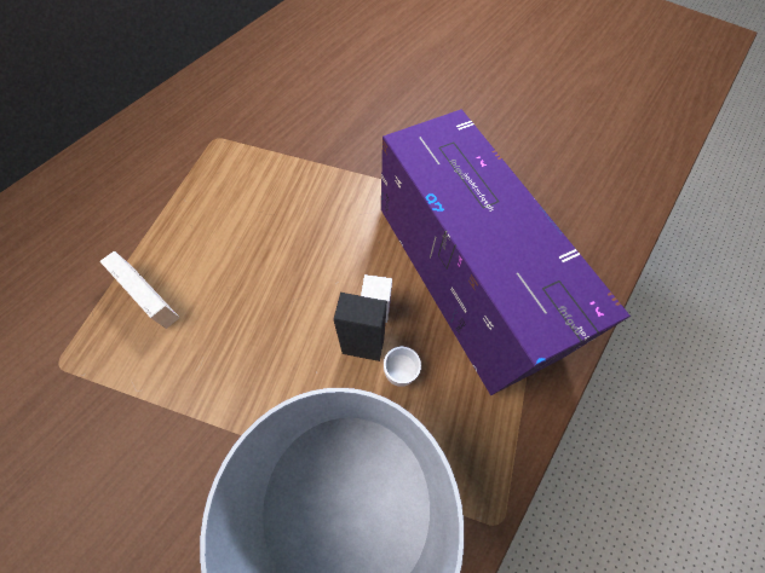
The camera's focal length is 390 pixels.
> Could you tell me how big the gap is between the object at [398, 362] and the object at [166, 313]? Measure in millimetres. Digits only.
199
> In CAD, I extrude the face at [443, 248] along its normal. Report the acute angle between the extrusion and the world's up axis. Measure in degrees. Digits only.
90
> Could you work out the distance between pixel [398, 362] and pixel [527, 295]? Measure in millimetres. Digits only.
132
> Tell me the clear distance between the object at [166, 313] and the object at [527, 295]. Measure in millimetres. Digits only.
227
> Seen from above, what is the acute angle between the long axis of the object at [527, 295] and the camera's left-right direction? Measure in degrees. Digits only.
64
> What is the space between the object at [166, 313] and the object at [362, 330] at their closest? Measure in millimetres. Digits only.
159
